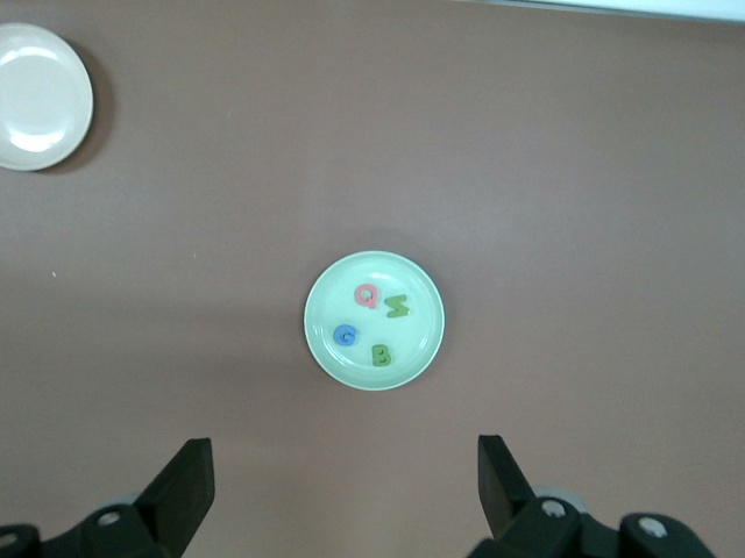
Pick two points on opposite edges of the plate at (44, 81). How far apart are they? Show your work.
Real size ≈ 18.5 cm
Edge pixels: (46, 30), (46, 166)
Size in pixels = 166 - 30 = 136 px
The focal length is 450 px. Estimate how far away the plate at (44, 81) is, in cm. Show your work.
Distance from the camera = focal length × real size / size in pixels = 450 × 18.5 / 136 = 61.2 cm
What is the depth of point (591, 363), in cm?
66.0
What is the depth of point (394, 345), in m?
0.660
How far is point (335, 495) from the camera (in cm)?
67.9
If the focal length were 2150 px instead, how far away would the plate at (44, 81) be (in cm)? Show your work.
Distance from the camera = focal length × real size / size in pixels = 2150 × 18.5 / 136 = 292.5 cm
